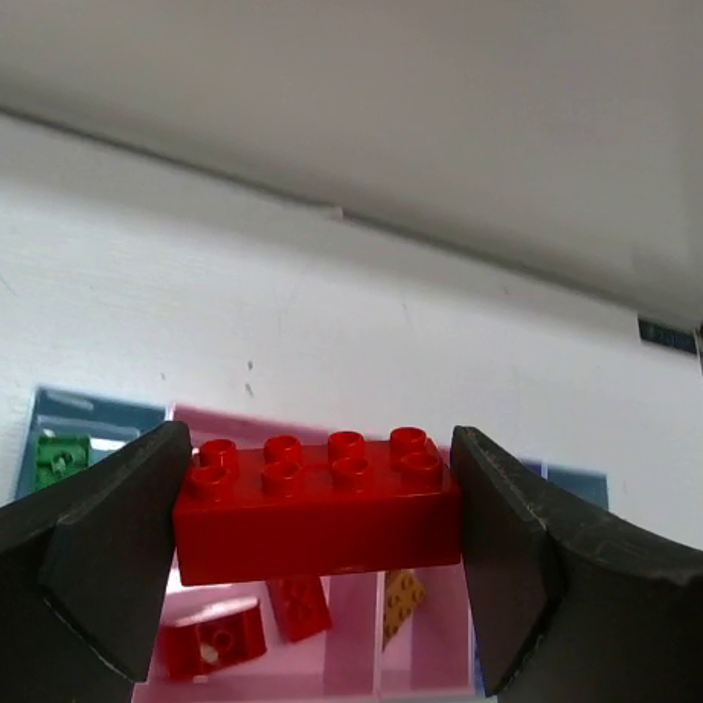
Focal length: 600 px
For an observer way out past the green brick at pixel [63, 453] and the red lego brick at pixel [349, 503], facing the camera, which would be the background object, the red lego brick at pixel [349, 503] or the green brick at pixel [63, 453]? Answer: the red lego brick
If the red lego brick at pixel [349, 503] and the green brick at pixel [63, 453] were lined up directly in front of the lens without changing how far each is from it, which would stay fully visible, the red lego brick at pixel [349, 503] or the green brick at pixel [63, 453]? Answer: the red lego brick
If the red lego brick at pixel [349, 503] is struck on the side facing away from the green brick at pixel [63, 453], which way does it get knocked from the camera's view, right or left? Answer: left
To correct an aim that landed on the green brick at pixel [63, 453] when the red lego brick at pixel [349, 503] was the target, which way in the image should it move, right or left? Answer: right
